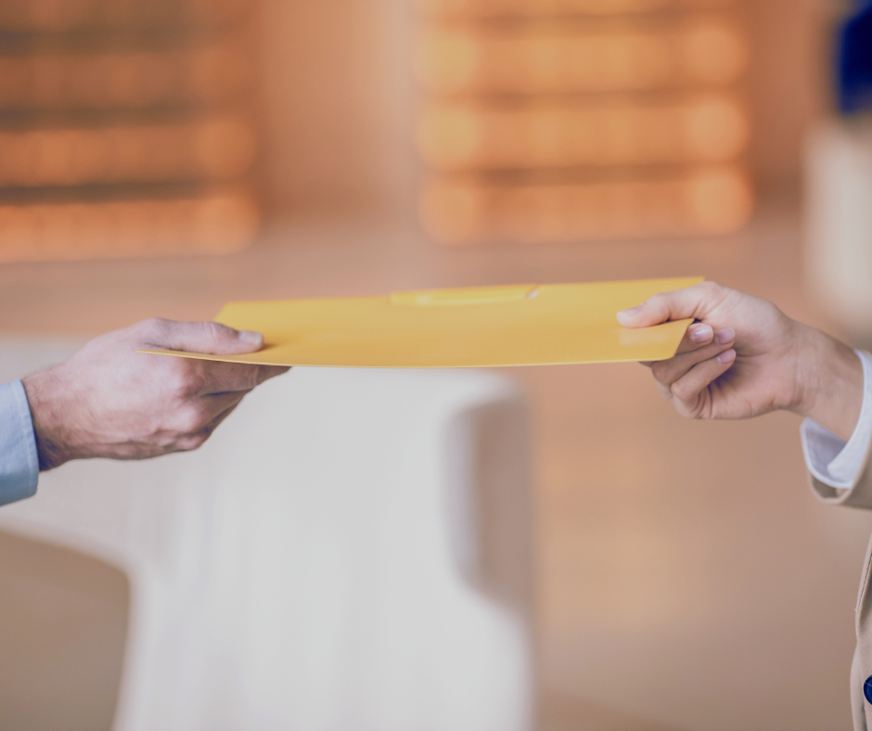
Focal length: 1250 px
[request] Quick question, how long is the yellow envelope at [455, 327], in millimetres? Digits only.
[reply] 310
[request] Tell me the distance between the camera and the yellow envelope at [455, 327]. (in millimetres) Digits only.
[reply] 708
